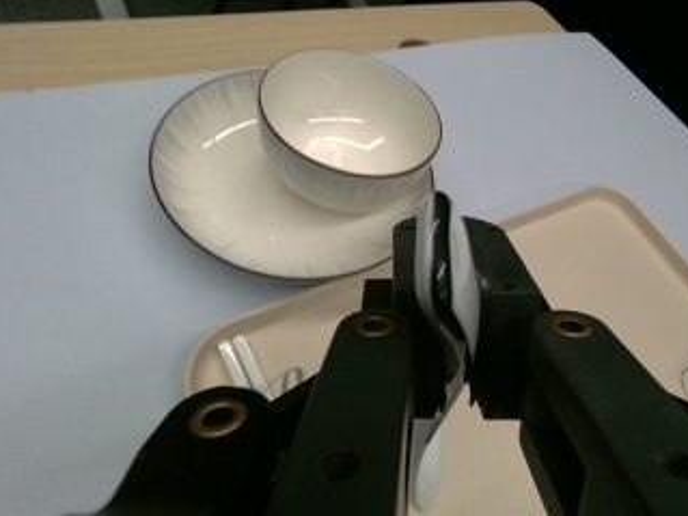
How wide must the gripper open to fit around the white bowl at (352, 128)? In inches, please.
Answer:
roughly 4.4 in
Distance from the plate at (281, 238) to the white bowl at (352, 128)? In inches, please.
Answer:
Roughly 3.8 in.
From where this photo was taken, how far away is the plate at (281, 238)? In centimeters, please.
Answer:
I'd estimate 30.2 cm.
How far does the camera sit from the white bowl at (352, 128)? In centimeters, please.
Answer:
Depth: 33.4 cm.
